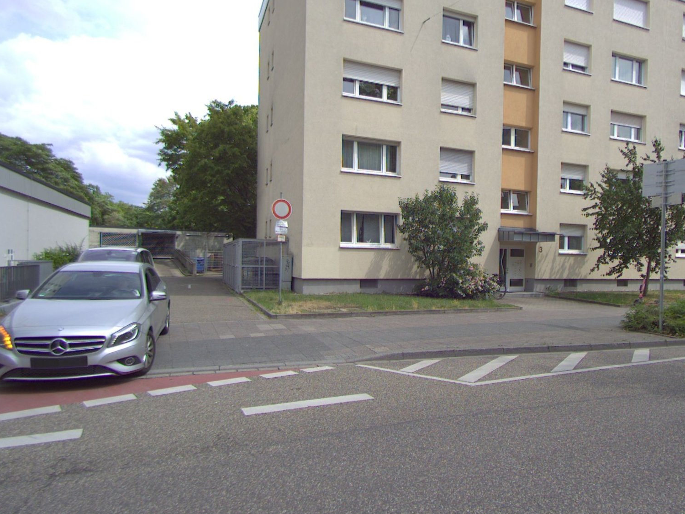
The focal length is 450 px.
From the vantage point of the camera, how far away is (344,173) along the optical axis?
17.1 metres

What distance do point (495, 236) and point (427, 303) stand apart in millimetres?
7831

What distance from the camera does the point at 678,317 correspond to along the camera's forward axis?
32.1 ft

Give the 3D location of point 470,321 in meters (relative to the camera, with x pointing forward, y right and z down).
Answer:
(10.52, 3.05, 1.47)

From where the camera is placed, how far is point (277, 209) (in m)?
13.9

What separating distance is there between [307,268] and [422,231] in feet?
14.5

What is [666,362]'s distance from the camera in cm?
677

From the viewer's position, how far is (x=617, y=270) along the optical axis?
1825 cm

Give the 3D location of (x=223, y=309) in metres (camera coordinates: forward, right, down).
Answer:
(11.79, -3.03, 1.29)

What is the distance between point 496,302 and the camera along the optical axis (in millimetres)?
14104

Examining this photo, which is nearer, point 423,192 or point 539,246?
point 423,192

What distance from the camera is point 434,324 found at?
10047 millimetres

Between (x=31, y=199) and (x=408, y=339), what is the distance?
19103 mm

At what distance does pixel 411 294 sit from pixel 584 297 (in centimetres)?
790

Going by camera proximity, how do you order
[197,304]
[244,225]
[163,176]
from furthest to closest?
[163,176], [244,225], [197,304]

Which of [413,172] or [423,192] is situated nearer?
[423,192]

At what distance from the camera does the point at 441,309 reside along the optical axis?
12883 millimetres

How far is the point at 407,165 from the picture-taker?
707 inches

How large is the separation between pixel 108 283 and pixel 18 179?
13.9 metres

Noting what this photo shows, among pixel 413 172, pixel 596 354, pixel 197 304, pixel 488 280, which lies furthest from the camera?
pixel 413 172

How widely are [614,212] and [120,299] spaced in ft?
59.7

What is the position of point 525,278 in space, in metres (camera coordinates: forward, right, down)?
(20.43, 8.55, 0.93)

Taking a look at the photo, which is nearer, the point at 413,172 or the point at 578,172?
the point at 413,172
